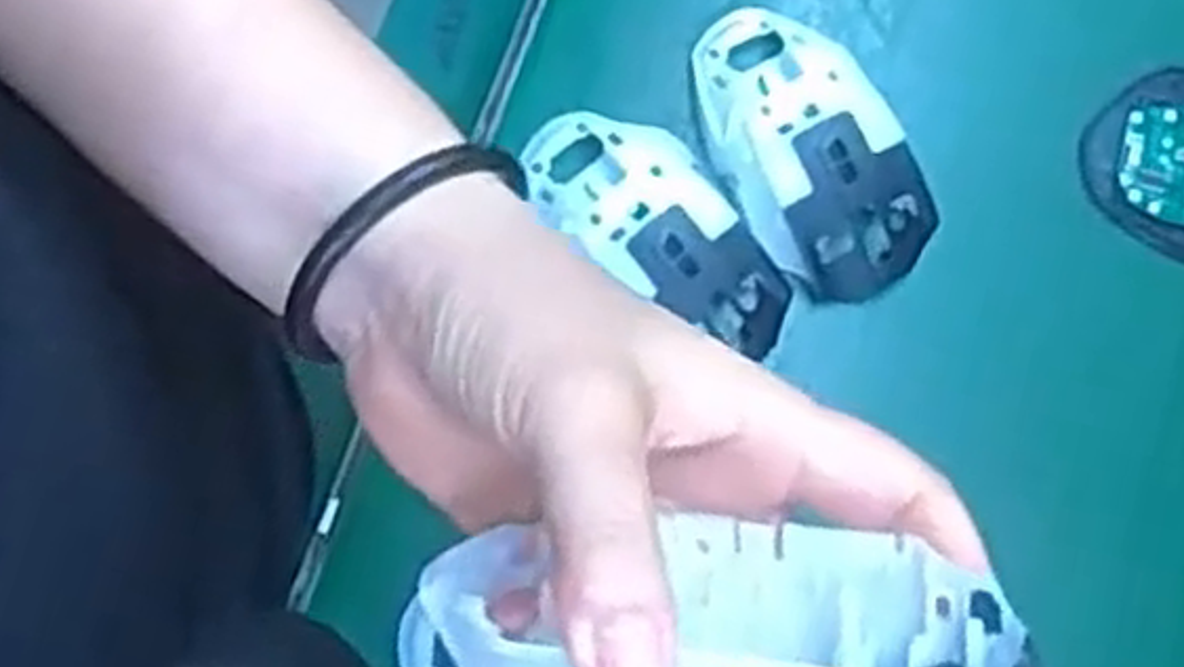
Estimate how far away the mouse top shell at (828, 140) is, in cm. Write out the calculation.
Opposite edges: (717, 20), (893, 289)
Actual size ≈ 12.0 cm
Size in the image = √((893 - 717)² + (289 - 20)²) = 321 px
Focal length ≈ 1490 px
Distance from the camera = focal length · actual size / size in the image = 1490 · 12.0 / 321 = 55.7 cm
